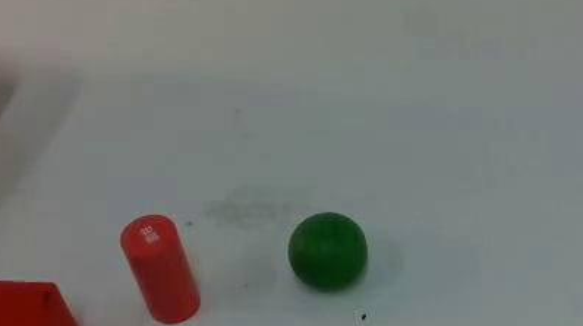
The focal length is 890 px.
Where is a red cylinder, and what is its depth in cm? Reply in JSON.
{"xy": [151, 247], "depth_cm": 45.3}
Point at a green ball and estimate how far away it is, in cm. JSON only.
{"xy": [327, 249], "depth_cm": 48.2}
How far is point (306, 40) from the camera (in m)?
0.67
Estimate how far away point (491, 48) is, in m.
0.65
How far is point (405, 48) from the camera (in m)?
0.65
